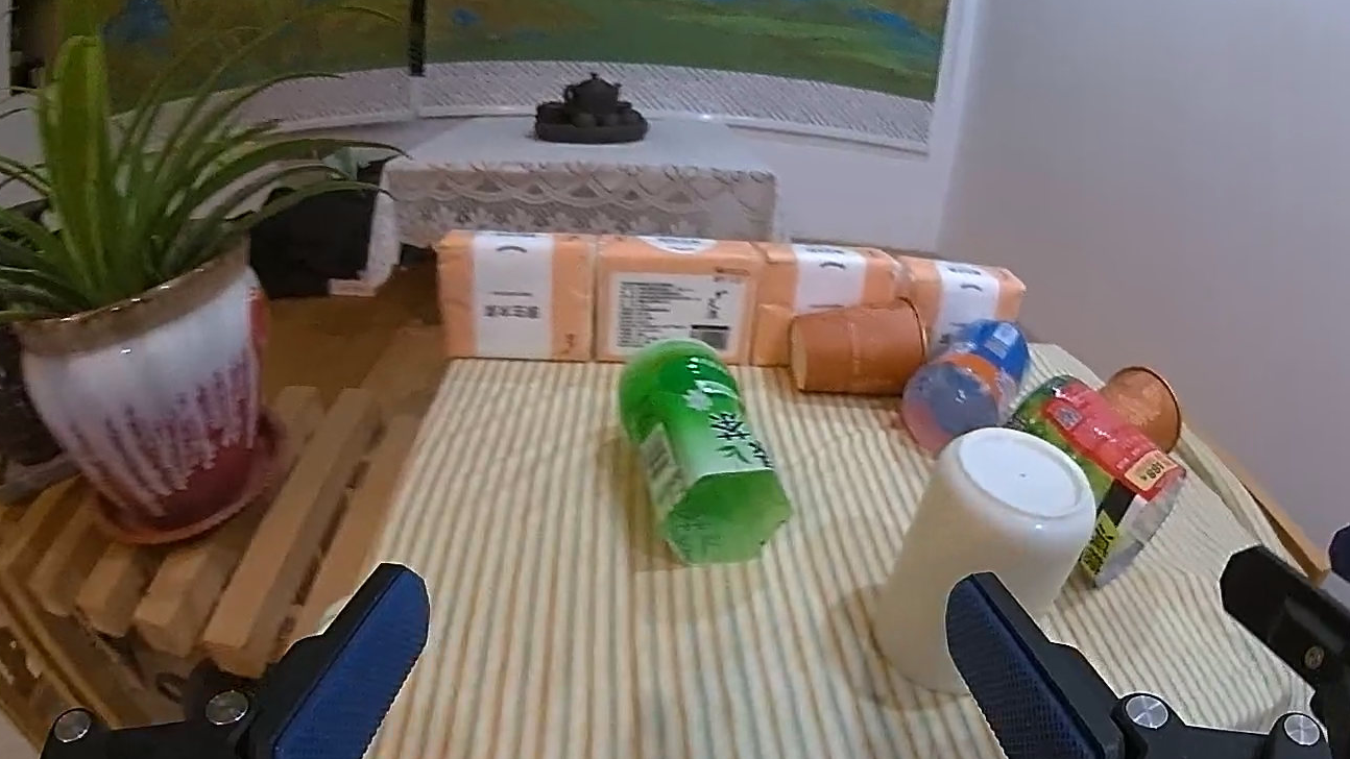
Question: Whats the length of the brown cup at x=856, y=351
A rough figure will do. Say it as you would aloud.
Answer: ten centimetres

Question: What's the z-distance of the white cup at x=1007, y=507 from the camera? A rough figure will do. Say it as you would aloud.
Answer: twenty-one centimetres

Question: How wide is the brown cup at x=856, y=351, so I know how far to open the claw? A rough figure will do. Say it as you would aloud.
Answer: six centimetres

